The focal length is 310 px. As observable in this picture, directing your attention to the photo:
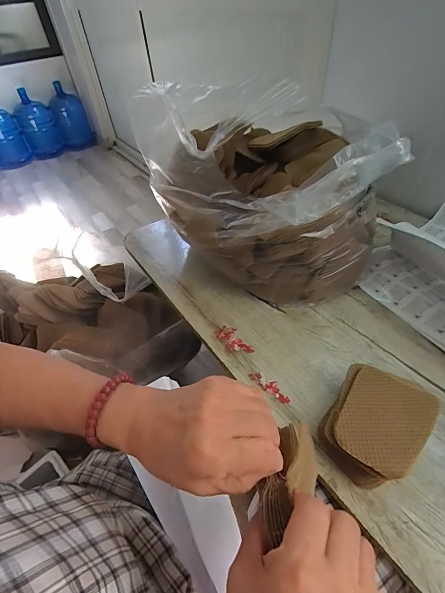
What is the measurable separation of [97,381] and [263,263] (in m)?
0.32

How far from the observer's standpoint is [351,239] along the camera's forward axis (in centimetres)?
50.5

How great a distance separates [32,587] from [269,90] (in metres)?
0.67

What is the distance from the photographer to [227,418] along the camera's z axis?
217 mm

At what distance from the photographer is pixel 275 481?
232 mm

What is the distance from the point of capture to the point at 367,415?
0.38 metres

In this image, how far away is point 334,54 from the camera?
83.9cm

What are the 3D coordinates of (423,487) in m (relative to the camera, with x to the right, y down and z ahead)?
(0.232, 0.221, 0.359)

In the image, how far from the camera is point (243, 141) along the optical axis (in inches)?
24.54

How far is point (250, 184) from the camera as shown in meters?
0.60

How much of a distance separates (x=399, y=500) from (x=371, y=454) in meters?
0.06

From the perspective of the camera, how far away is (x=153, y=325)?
0.78 m

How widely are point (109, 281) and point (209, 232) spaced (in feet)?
1.55

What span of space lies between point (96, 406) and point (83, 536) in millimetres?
85

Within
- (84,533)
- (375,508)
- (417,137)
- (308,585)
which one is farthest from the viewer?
(417,137)

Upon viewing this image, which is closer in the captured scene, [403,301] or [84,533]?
[84,533]

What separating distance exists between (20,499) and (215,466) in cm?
13.5

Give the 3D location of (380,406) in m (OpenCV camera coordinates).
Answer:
(0.196, 0.138, 0.387)

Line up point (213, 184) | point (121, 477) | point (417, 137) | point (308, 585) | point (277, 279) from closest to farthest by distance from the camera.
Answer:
point (308, 585), point (121, 477), point (213, 184), point (277, 279), point (417, 137)

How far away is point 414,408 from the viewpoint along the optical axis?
14.91 inches

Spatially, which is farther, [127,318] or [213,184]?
[127,318]

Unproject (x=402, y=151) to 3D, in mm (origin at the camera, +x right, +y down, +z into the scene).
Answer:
(196, -158, 339)

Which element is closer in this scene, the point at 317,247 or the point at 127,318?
the point at 317,247
